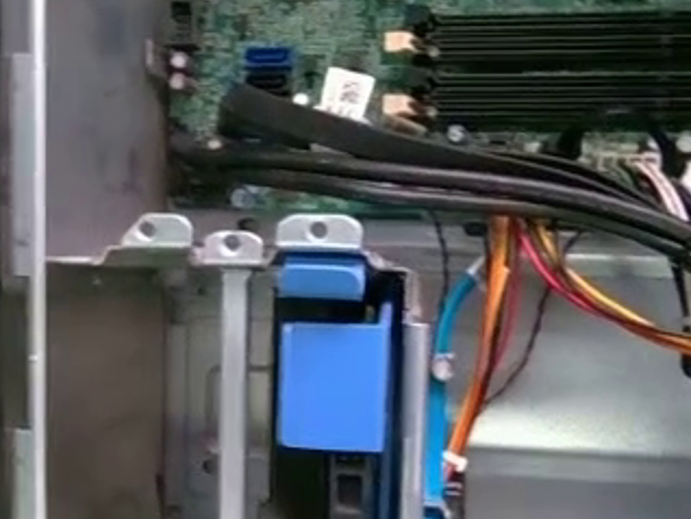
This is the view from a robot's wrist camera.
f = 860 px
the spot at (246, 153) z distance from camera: 26.1 cm.
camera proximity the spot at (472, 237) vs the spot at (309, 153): The spot at (309, 153).
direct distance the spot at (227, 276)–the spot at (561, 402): 18.5 cm.
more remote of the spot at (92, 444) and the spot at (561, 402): The spot at (561, 402).
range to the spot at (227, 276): 18.1 cm.
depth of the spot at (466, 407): 25.7 cm.
